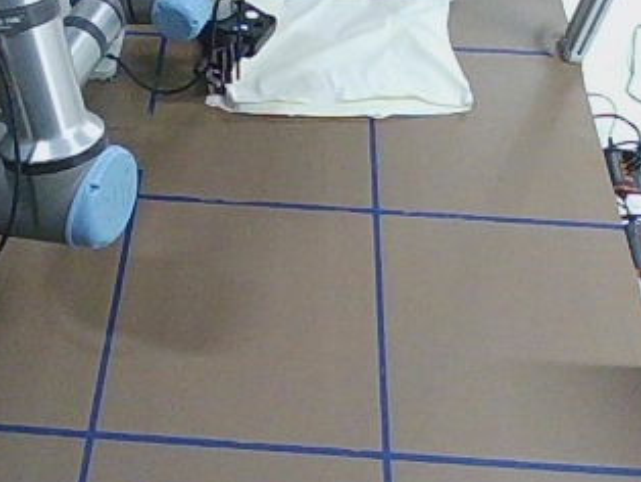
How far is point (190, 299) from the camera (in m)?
1.14
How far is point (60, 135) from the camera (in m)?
0.78
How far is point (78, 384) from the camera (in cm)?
106.0
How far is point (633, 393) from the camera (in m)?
1.06
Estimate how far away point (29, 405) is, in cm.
104.4
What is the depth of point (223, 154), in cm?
130.4
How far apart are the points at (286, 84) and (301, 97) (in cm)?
3.9
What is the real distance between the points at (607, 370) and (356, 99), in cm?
60.9
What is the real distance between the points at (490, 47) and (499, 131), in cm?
21.6
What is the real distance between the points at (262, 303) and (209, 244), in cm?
13.3
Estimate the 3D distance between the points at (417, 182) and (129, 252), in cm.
49.5
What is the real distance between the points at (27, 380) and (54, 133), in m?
0.43
